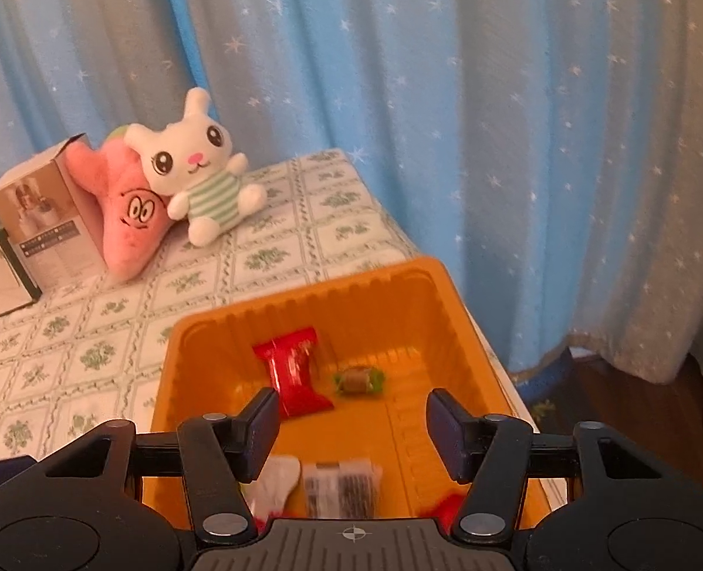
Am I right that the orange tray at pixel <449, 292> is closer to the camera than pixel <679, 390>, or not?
Yes.
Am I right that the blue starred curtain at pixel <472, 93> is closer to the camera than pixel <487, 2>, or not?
No.
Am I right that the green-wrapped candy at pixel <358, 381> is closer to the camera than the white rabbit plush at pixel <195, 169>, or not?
Yes.
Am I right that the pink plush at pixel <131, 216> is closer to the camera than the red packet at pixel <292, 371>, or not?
No.
